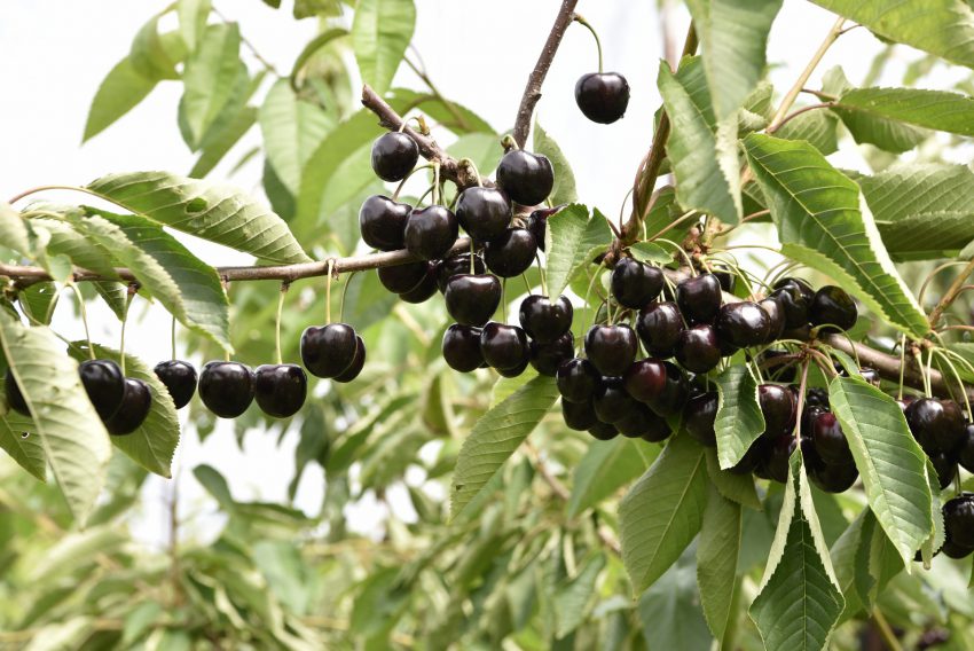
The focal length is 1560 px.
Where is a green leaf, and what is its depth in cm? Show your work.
Position in the image: (204, 213)
Edges: (92, 181), (309, 259)
Size in pixels = sqrt((309 - 92)^2 + (259 - 181)^2) = 231 px
Real size ≈ 10.3 cm
Distance = focal length * real size / size in pixels = 1560 * 10.3 / 231 = 69.6 cm
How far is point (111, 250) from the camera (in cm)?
64.6
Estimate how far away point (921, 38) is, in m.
0.69
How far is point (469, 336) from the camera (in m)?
0.74
